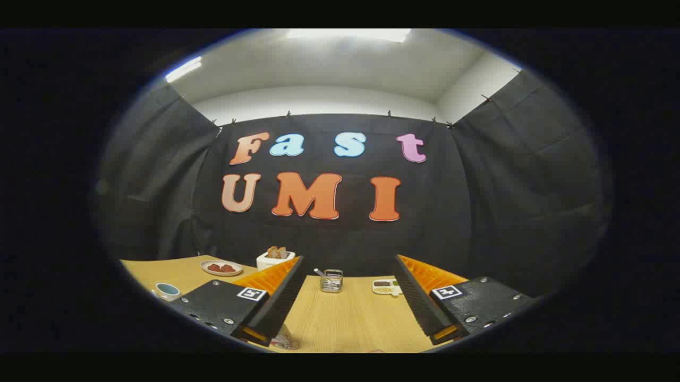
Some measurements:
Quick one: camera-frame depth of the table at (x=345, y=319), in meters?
0.396 meters.
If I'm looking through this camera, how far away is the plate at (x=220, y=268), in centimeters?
67.3 centimeters.
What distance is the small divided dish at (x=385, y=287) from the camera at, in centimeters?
65.6 centimeters.
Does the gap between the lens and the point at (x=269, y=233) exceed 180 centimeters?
No.
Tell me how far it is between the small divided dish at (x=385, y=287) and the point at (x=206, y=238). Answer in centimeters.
115.6 centimeters.
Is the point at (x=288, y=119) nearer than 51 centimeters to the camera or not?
No.
